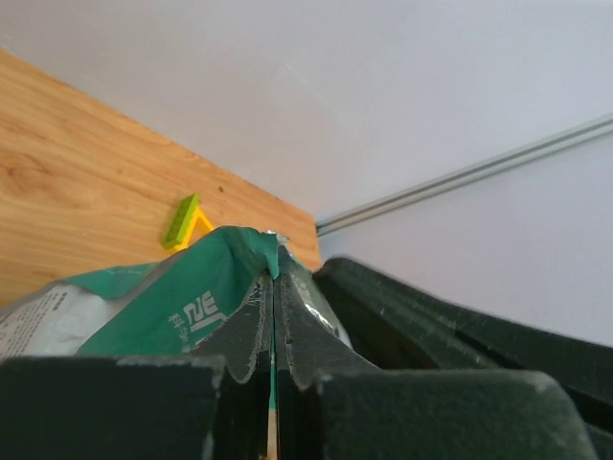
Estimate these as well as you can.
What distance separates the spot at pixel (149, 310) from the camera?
16.6 centimetres
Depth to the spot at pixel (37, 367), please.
3.2 centimetres
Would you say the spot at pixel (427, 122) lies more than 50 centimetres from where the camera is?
yes
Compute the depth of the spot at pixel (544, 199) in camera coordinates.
83.0 centimetres
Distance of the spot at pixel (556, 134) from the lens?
82.9 centimetres
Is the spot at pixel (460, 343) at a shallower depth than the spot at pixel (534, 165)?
yes
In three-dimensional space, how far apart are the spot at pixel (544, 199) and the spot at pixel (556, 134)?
12.8 centimetres
